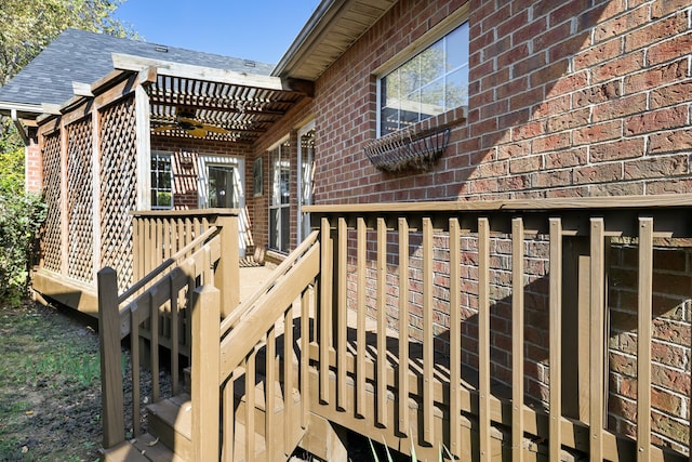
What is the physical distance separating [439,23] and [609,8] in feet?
4.49

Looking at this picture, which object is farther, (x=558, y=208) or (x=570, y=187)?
(x=570, y=187)

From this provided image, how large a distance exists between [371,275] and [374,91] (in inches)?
68.9

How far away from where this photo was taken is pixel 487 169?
2.48m

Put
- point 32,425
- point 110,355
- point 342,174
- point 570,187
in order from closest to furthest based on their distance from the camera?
point 570,187, point 110,355, point 32,425, point 342,174

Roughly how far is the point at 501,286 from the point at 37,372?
172 inches

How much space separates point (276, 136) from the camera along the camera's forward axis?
284 inches

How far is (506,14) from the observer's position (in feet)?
7.78

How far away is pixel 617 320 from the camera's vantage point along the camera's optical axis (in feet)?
5.80

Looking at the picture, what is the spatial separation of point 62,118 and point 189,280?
5.06 meters

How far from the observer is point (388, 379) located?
75.6 inches

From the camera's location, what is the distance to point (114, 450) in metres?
2.37

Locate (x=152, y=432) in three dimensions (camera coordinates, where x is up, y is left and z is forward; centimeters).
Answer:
(-125, 120, 254)

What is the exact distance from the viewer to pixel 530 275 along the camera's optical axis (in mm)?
2176

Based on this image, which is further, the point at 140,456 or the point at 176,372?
the point at 176,372

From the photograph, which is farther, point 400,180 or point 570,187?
point 400,180

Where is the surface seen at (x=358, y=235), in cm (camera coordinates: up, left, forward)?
(-2, -6, 205)

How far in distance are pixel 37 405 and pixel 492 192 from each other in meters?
3.92

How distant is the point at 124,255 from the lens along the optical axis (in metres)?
5.00

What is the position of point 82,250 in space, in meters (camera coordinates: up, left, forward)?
(-0.28, 3.83, 5.94)

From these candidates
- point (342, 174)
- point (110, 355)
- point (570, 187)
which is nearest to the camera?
point (570, 187)

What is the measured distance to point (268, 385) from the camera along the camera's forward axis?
204cm

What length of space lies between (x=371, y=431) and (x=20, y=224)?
7398mm
